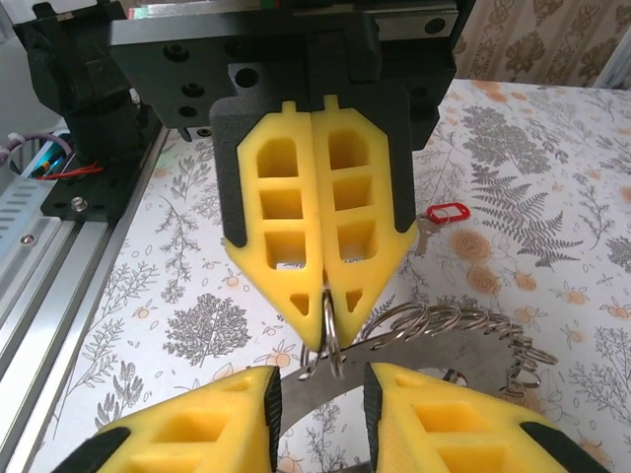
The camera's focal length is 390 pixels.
Tell me how far into the scene pixel (54, 108) sits, measured from the camera.
It's roughly 33.7 cm from the lens.
How much distance separates the camera from pixel (594, 318)?
Estimated at 32.1 cm.
distance from camera to pixel (330, 353)?
Maybe 10.5 cm.
